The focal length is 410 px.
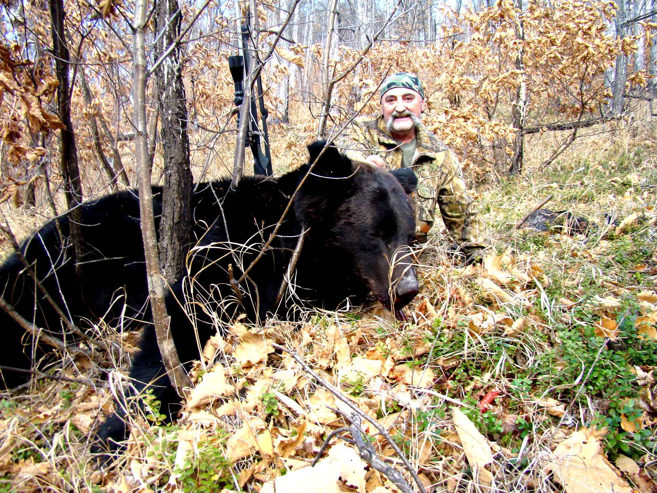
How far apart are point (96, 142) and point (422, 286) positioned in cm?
380

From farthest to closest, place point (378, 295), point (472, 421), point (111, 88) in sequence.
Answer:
point (111, 88) > point (378, 295) > point (472, 421)

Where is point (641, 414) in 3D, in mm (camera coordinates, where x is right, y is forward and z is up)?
(1425, 1847, -764)

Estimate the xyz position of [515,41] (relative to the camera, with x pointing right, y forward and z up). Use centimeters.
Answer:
(286, 620, 313)

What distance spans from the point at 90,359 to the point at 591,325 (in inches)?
126

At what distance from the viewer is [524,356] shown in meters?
2.36

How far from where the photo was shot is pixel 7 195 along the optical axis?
2127mm

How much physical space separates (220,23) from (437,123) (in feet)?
10.6

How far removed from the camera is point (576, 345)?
218 cm

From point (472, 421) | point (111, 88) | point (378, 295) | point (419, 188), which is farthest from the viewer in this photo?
point (111, 88)

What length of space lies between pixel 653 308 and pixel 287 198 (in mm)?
2524

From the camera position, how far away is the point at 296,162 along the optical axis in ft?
22.0

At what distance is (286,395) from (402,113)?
3.33 metres

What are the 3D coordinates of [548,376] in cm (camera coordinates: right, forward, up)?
(116, 214, -69)

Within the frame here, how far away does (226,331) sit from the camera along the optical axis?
8.64 feet

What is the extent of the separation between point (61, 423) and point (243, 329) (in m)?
1.17

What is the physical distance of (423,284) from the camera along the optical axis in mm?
3352

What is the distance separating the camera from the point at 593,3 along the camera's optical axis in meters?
6.31

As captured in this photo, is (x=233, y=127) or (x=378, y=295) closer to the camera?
(x=378, y=295)

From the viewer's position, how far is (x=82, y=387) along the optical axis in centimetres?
261

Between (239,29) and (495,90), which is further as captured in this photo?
(495,90)

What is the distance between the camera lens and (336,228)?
10.3 feet

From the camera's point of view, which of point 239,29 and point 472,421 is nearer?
point 472,421
